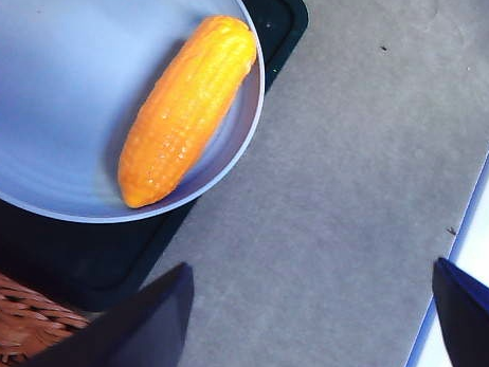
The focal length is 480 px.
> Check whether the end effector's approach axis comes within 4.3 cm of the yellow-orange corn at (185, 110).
No.
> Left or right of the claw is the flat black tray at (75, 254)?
Left, I think.
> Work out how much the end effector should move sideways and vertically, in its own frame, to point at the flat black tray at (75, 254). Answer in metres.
Aligning the claw with the flat black tray at (75, 254) in the gripper frame takes 0.15 m left and 0.09 m down.
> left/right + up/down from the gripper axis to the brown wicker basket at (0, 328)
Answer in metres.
The gripper should go 0.16 m left and 0.10 m down.
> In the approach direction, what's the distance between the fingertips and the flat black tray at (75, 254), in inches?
Approx. 6 in.
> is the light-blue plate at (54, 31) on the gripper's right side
No.
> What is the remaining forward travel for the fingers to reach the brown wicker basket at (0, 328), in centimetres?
Looks like 9 cm.
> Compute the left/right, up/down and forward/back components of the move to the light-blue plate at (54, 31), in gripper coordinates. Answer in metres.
The fingertips will meet the light-blue plate at (54, 31) after a gripper-frame move of 0.17 m left, 0.04 m up and 0.22 m forward.
